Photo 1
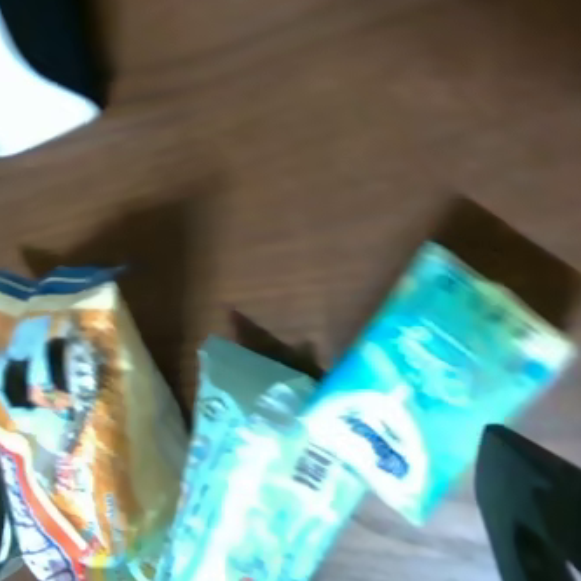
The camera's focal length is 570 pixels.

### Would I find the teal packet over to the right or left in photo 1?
right

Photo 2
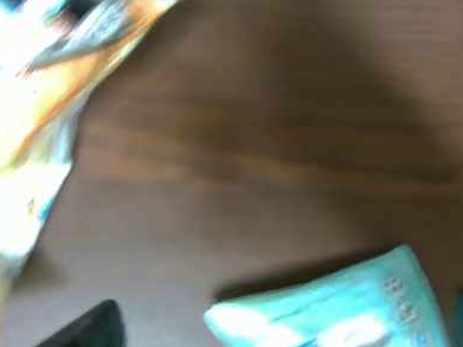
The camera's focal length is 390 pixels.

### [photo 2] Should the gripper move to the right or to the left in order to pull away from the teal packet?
left

